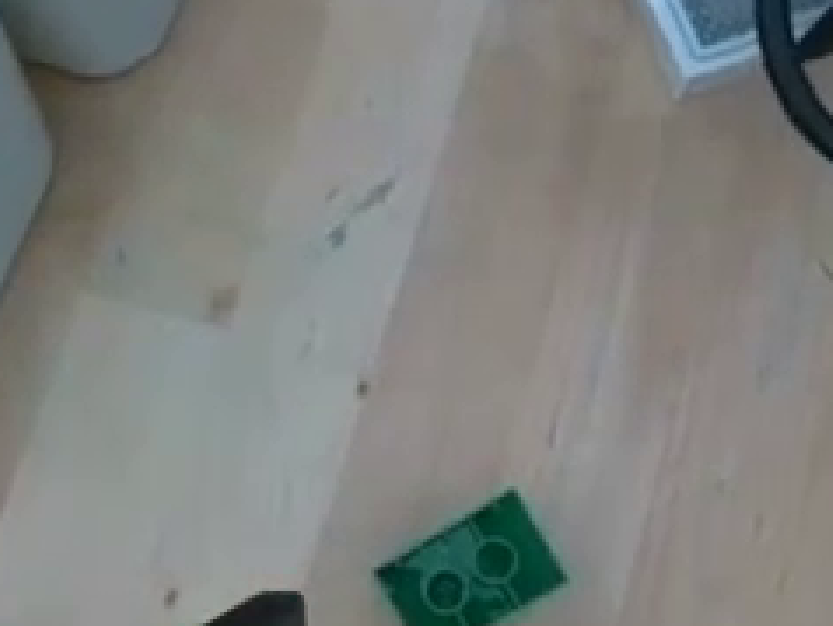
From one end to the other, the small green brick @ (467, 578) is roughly 5 cm.
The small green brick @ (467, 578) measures 3 cm across.
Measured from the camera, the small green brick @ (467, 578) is 32 cm away.
